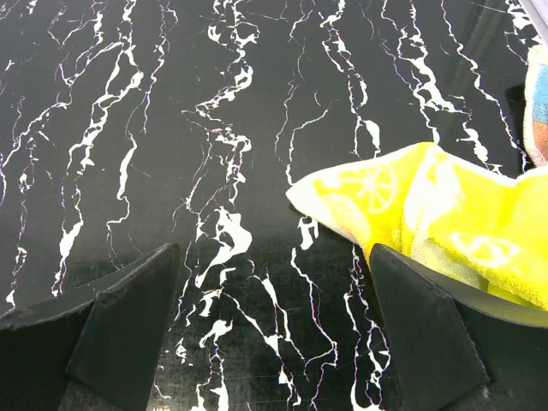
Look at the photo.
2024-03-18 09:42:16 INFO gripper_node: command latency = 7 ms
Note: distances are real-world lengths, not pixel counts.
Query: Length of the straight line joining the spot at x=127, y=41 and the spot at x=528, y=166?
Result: I get 37.7 centimetres.
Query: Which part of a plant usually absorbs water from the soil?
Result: The roots
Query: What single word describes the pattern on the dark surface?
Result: Marbled
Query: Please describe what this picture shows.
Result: A bright yellow cloth with a citrus-slice design lies on a black surface with white marble-like veining, with two dark gripper fingers at the lower edge and part of a multicoloured cloth at the right.
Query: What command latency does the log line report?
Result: The reported command latency is 7 ms.
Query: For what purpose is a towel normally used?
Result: Drying or wiping things
